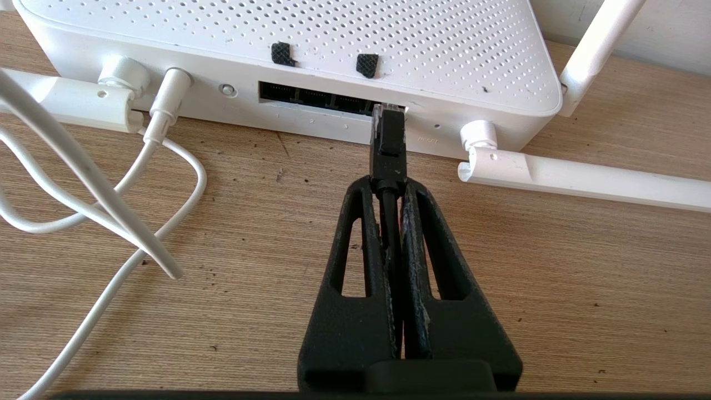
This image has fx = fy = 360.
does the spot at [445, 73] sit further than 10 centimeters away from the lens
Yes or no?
yes
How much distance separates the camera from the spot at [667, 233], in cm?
roughly 17.0 centimeters
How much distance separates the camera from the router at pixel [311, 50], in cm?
roughly 12.9 centimeters
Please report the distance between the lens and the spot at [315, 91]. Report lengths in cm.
roughly 13.5 centimeters
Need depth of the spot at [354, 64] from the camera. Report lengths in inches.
roughly 5.1 inches
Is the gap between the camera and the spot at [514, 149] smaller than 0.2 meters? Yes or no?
yes
